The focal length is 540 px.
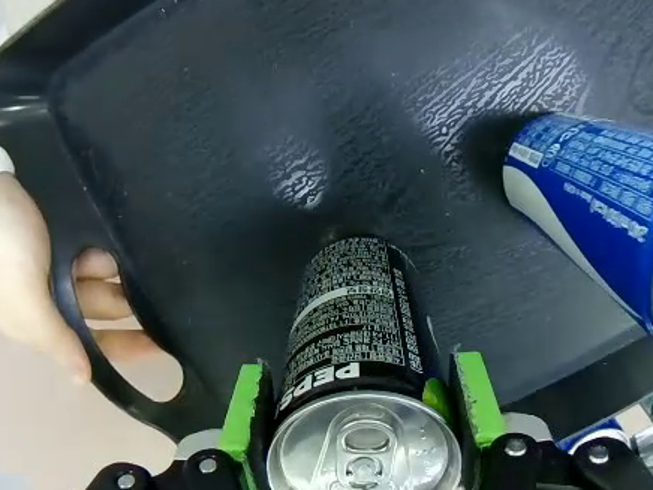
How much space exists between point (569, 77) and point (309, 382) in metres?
0.204

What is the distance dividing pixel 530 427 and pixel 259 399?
72mm

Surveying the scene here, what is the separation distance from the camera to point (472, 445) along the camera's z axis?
117mm

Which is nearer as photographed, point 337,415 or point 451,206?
point 337,415

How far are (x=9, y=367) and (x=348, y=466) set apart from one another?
0.501 meters

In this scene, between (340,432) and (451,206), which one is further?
(451,206)

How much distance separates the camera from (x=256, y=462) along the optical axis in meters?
0.125

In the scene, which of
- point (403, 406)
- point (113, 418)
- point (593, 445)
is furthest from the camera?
point (113, 418)

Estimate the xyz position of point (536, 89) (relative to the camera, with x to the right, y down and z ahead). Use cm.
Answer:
(10.4, -7.7, 24.7)

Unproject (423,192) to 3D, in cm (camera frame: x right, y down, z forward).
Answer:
(4.8, -2.6, 26.8)

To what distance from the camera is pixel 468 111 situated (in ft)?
0.831

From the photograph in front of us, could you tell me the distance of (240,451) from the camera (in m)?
0.117

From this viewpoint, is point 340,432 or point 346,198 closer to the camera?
point 340,432

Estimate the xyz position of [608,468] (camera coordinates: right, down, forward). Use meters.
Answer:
(0.059, 0.046, 0.095)

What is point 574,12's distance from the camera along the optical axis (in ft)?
0.767

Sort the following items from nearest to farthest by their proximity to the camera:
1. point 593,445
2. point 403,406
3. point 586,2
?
point 593,445, point 403,406, point 586,2

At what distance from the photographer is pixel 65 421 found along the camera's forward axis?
51.0 centimetres

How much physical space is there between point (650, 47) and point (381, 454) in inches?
9.59

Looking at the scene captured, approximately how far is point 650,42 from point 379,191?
6.56 inches

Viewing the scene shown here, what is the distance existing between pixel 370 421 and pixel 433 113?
0.171 meters

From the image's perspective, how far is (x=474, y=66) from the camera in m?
0.246

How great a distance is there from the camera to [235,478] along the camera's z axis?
0.108 m

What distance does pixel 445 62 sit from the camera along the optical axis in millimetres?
247
